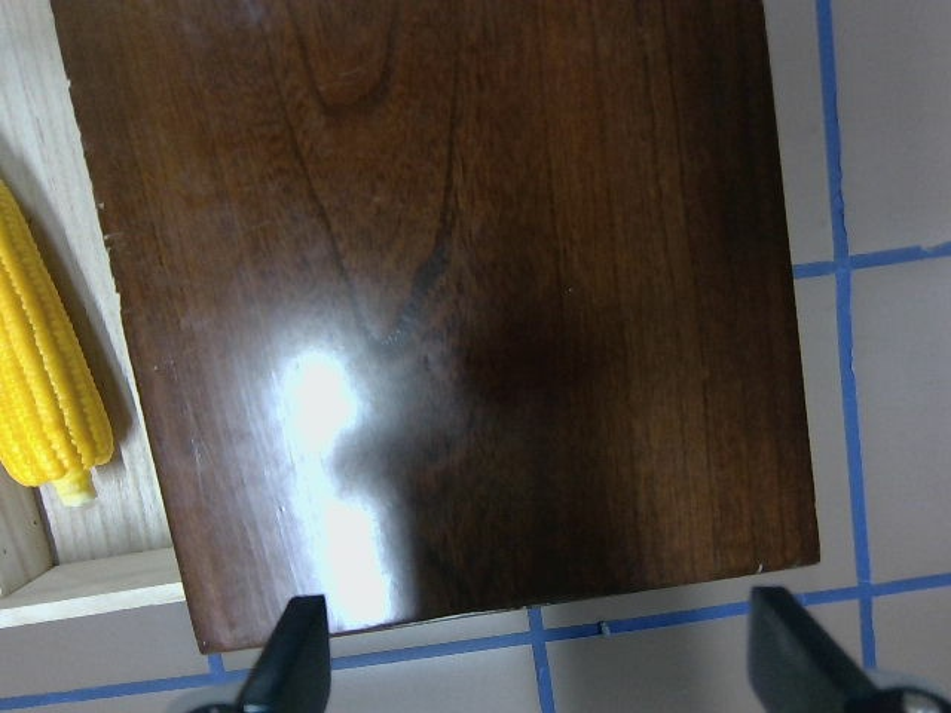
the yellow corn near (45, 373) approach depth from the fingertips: 10 in
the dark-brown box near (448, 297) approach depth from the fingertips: 5 in
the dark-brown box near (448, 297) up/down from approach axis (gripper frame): 3 in up
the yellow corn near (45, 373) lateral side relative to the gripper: left
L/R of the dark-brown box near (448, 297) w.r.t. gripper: left
